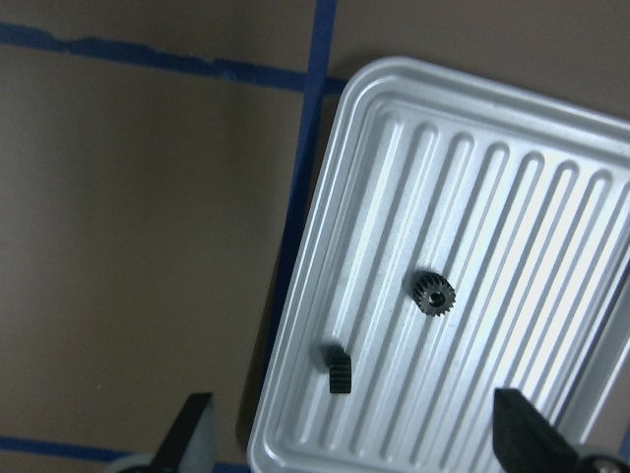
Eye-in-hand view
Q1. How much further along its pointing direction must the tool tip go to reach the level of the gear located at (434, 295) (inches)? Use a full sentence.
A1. The approach depth from the fingertips to the gear located at (434, 295) is about 3.7in.

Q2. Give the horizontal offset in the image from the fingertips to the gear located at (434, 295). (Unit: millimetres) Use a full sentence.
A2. The off-center distance of the gear located at (434, 295) from the gripper centerline is 52mm right.

